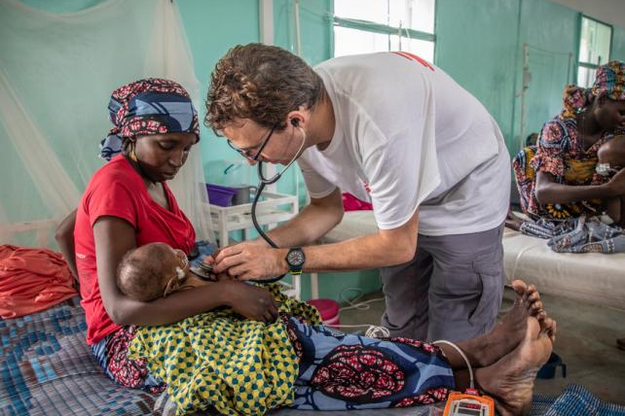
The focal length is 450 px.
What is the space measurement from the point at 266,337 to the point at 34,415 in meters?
0.65

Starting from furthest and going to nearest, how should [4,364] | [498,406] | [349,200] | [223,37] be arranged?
[349,200] > [223,37] > [4,364] > [498,406]

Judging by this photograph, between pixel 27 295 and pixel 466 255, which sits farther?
pixel 27 295

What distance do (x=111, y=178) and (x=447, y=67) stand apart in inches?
143

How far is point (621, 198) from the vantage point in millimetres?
2445

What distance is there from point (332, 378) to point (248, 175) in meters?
1.99

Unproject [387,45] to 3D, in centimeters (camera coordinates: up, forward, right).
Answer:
(135, 374, 62)

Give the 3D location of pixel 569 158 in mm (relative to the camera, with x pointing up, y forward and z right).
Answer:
(267, 2461, 1397)

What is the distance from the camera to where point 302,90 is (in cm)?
104

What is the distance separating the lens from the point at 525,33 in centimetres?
504

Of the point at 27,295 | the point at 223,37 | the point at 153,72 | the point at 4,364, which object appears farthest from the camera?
the point at 223,37

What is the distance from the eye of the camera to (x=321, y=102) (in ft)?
3.67

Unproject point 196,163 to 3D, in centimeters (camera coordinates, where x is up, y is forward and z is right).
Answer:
(24, 241, -62)

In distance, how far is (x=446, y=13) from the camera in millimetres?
4071

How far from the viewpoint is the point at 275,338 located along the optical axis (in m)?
1.22

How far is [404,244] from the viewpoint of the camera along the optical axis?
1.15 meters

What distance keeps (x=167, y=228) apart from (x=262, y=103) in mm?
739

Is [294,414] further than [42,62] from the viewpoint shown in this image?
No

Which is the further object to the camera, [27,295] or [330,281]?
[330,281]

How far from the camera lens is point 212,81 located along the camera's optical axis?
1081 mm

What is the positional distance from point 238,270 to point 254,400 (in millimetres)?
330

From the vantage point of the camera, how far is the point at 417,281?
155cm

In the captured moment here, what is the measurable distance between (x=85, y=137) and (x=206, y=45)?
98 cm
